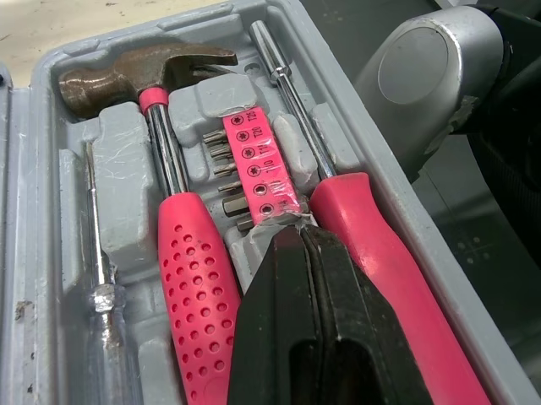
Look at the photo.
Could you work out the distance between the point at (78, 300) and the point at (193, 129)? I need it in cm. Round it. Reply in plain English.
Roughly 7 cm in a straight line.
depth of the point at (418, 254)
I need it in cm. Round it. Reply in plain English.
Close to 10 cm.
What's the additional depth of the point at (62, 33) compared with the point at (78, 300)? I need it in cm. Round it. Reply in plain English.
8 cm.
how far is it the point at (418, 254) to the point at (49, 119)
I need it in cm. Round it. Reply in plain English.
About 14 cm, straight-line.
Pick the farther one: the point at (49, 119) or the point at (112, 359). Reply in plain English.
The point at (49, 119) is the farther one.
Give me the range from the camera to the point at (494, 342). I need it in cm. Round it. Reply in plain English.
The depth is 9 cm.
